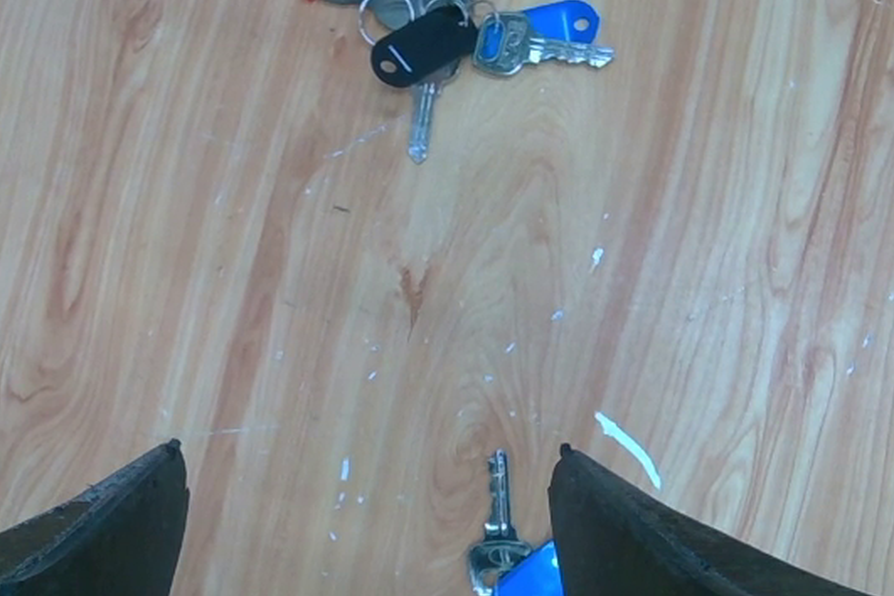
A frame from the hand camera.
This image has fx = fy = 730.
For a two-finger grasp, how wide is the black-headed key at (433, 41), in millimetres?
21 mm.

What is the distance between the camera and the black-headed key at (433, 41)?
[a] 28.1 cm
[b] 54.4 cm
a

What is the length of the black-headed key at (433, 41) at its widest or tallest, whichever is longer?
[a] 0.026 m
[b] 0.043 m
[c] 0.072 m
b

